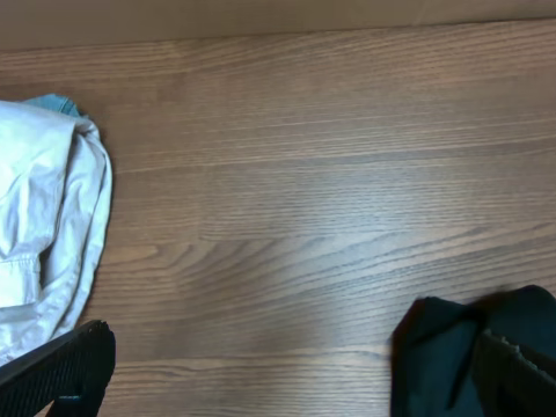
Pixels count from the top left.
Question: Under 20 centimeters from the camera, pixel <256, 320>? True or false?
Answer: false

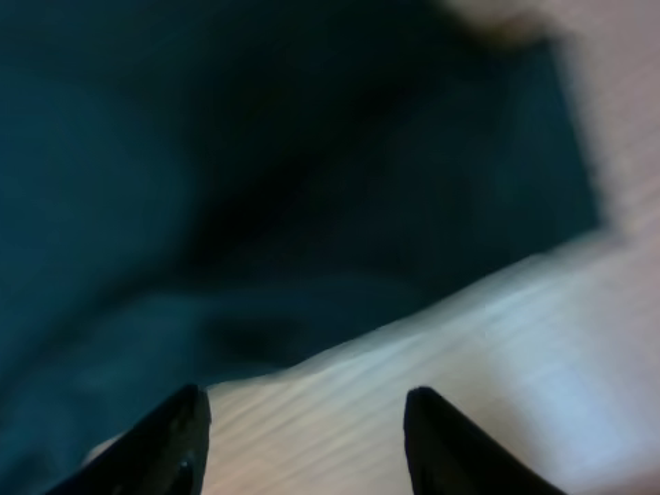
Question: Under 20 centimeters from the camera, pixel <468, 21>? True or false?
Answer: true

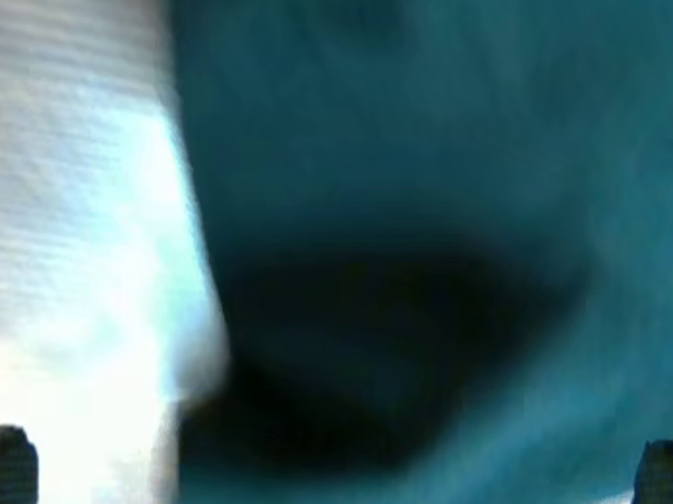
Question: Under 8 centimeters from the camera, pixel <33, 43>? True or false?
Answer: false

